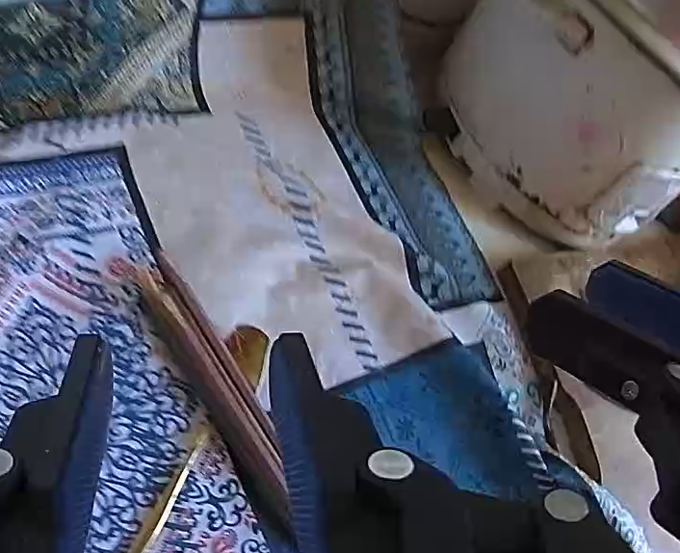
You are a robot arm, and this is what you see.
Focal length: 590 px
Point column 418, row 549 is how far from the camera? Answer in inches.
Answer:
Roughly 2.8 in from the viewpoint.
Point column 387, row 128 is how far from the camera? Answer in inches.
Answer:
Roughly 18.7 in from the viewpoint.
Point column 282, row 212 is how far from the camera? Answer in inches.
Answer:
Roughly 15.1 in from the viewpoint.
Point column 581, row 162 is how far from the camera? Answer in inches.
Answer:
Roughly 16.2 in from the viewpoint.
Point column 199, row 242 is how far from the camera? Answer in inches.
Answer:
Roughly 13.7 in from the viewpoint.
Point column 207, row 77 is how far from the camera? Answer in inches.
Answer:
Roughly 16.5 in from the viewpoint.
